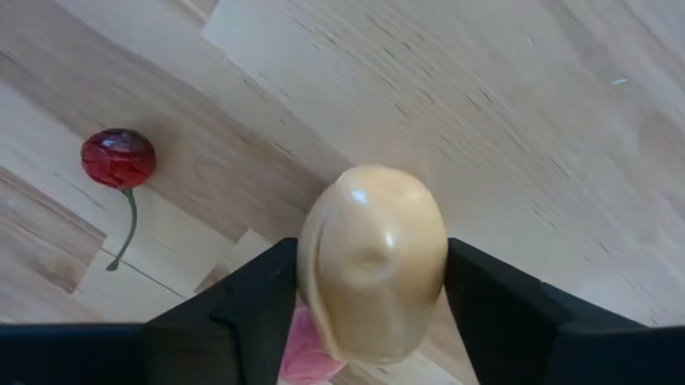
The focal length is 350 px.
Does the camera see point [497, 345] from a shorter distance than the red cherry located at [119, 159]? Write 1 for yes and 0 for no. 1
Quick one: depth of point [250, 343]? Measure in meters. 0.065 meters
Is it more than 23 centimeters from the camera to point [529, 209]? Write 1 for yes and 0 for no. 0
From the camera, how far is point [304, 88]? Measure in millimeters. 103 millimeters
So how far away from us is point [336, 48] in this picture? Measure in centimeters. 9.8 centimeters
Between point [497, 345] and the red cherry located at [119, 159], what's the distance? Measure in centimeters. 11.5 centimeters
